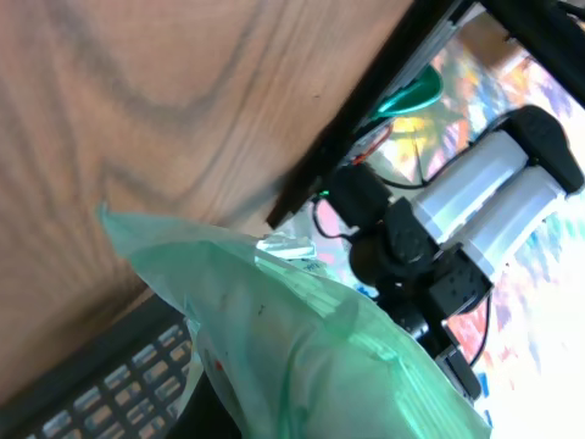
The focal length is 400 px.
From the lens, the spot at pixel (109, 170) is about 15.6 cm away.
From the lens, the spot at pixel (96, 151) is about 14.0 cm away.
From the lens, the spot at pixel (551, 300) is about 122.7 cm away.
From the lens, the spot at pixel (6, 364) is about 28.0 cm away.
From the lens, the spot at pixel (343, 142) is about 37.1 cm away.
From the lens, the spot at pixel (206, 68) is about 14.5 cm away.
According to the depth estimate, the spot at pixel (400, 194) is 44.6 cm from the camera.
